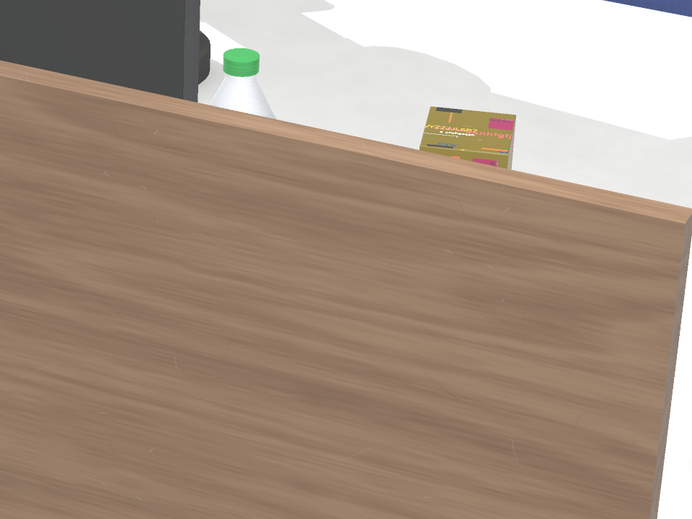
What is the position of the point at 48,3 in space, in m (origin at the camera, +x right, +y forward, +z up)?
(-0.244, 2.137, 0.210)

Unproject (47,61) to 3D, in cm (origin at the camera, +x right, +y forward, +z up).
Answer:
(-24.8, 216.1, 16.5)

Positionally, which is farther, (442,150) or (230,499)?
(442,150)

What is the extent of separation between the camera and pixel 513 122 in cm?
202.7

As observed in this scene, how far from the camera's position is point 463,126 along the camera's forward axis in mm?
2016

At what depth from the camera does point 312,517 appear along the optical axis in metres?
1.571

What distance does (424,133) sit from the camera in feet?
6.564

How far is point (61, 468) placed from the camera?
163.0cm

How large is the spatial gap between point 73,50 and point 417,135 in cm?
46.4

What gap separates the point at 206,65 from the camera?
101.46 inches

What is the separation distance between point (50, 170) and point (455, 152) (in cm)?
51.1

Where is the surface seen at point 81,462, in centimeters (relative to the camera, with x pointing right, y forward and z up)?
(-16.5, 162.2, -12.7)

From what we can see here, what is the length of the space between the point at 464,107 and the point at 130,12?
0.556 meters

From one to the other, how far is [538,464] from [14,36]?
0.840 m

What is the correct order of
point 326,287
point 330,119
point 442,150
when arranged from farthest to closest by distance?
point 330,119
point 442,150
point 326,287

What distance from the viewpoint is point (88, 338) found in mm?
1580

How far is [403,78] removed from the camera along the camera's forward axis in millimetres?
2617

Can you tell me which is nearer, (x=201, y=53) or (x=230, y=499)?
(x=230, y=499)

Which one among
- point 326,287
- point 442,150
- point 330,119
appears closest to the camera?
point 326,287

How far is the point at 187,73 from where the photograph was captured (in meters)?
2.080

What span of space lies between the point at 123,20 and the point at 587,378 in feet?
2.494

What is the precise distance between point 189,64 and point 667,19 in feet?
2.848

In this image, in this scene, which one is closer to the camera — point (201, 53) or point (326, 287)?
point (326, 287)
